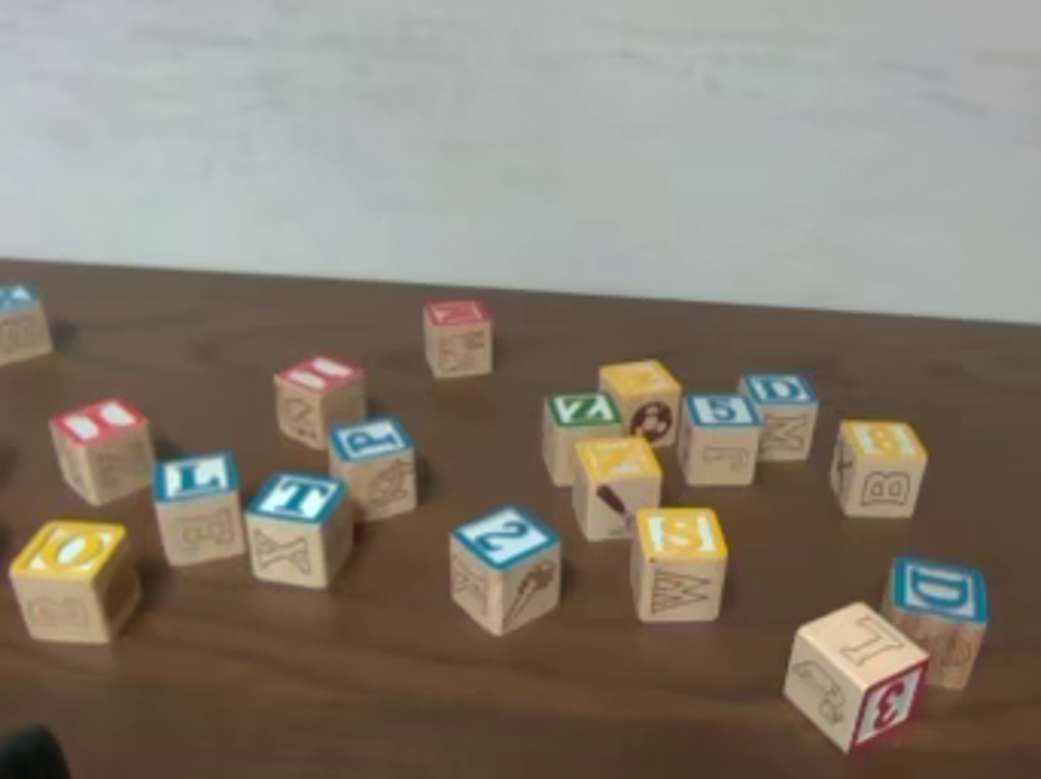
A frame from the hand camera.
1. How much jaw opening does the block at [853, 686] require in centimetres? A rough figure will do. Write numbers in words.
four centimetres
